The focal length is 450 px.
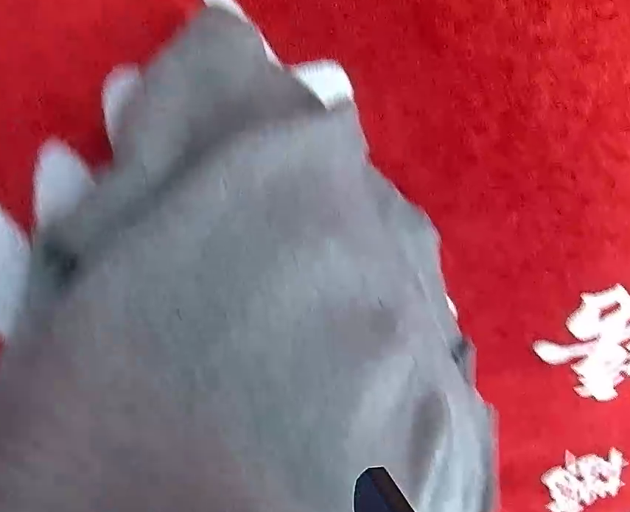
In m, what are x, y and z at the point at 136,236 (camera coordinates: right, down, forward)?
(-0.057, -0.008, 0.139)

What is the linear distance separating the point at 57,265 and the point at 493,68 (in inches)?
10.23

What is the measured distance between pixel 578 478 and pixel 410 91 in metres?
0.605

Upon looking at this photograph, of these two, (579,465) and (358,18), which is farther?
(579,465)

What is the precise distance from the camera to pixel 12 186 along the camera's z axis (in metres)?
0.114

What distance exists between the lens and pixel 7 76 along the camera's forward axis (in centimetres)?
11.7

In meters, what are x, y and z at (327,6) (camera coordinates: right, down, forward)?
(0.014, -0.143, 0.233)

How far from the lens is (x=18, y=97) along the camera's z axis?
120mm

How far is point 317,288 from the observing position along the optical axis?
0.188 metres

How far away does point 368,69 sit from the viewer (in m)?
0.257

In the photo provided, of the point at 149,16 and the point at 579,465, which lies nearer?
the point at 149,16

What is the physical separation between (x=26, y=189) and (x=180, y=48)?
0.103m

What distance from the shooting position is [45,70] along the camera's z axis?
0.130 meters

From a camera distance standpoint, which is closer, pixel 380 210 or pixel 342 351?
pixel 342 351

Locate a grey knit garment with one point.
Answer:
(207, 408)

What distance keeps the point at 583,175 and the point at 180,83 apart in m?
0.272

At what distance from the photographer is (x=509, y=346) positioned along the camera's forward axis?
0.397 m

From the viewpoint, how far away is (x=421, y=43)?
246 millimetres
